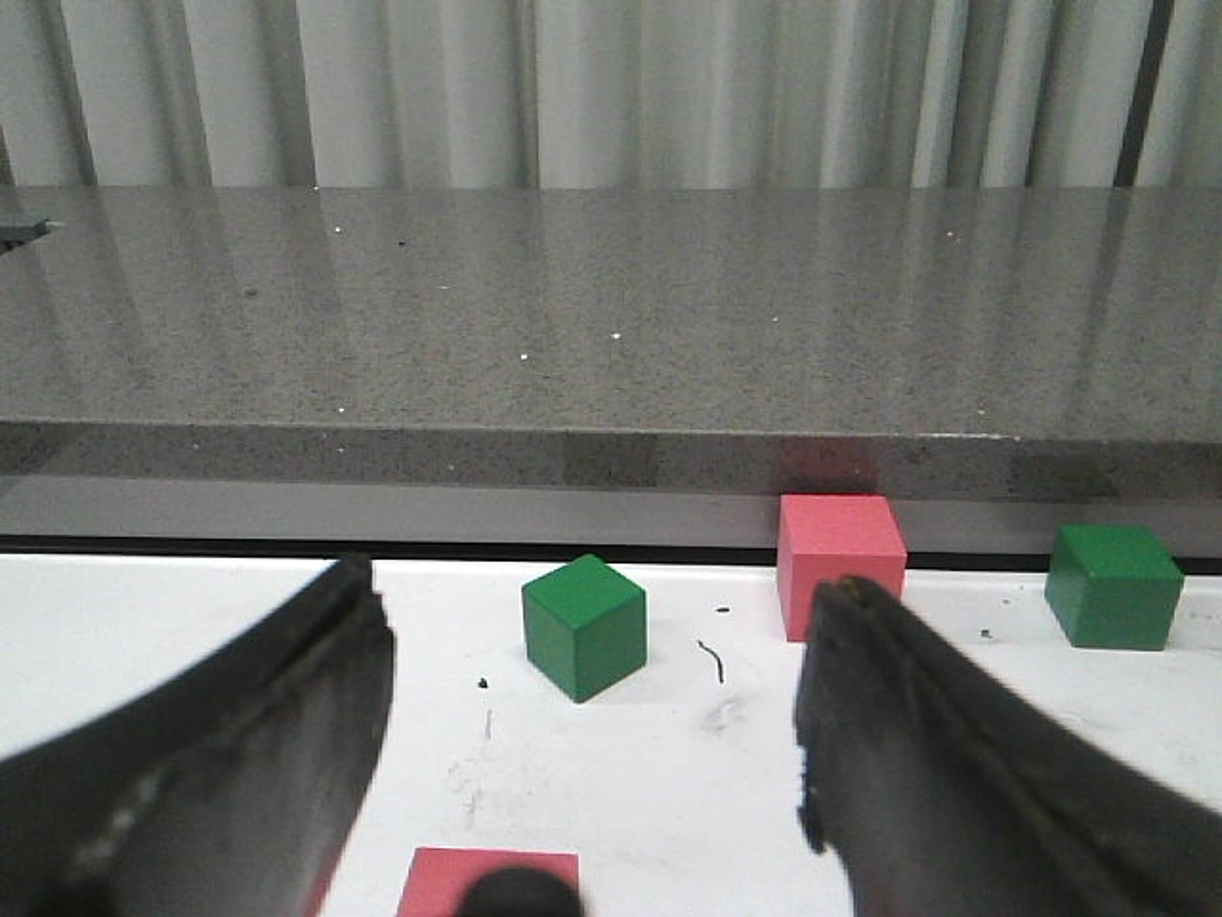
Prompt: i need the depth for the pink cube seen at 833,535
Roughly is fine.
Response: Depth: 51 cm.

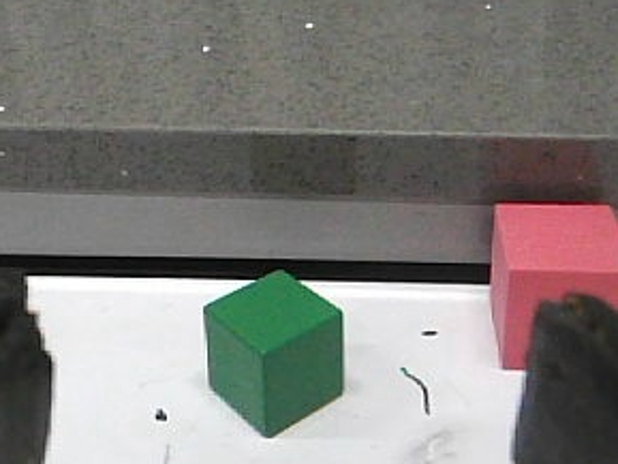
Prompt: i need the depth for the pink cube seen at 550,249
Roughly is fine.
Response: Depth: 51 cm.

